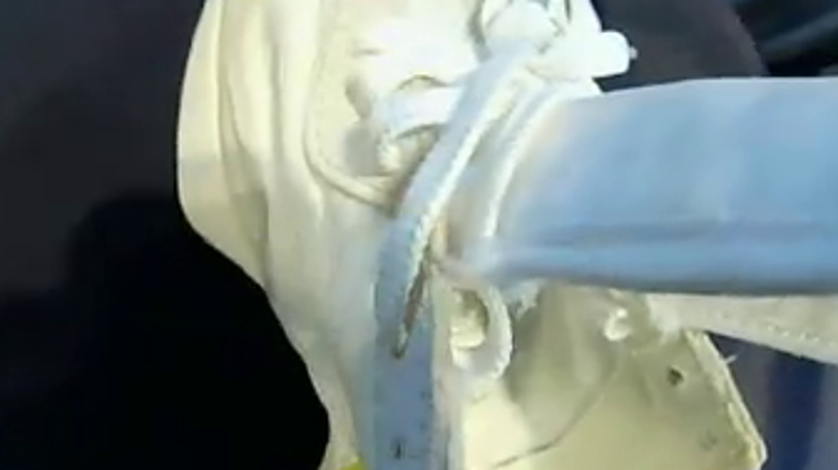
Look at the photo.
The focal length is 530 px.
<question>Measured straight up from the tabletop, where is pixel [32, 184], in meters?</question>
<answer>0.000 metres</answer>
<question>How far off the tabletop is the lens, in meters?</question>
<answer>0.206 metres</answer>
